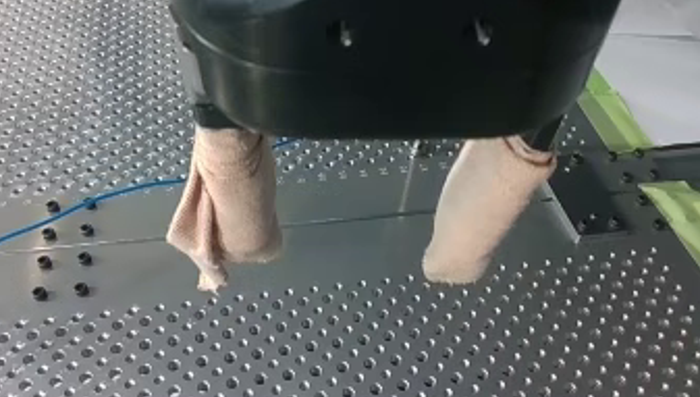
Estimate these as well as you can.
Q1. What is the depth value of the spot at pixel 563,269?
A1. Depth: 0.541 m.

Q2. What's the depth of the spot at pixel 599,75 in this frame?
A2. 0.736 m from the camera.

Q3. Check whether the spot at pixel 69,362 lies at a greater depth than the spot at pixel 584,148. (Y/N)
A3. N

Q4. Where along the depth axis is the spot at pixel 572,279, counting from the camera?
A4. Close to 0.534 m.

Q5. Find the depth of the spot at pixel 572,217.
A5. 0.577 m from the camera.

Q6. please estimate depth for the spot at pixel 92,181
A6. Around 0.564 m.

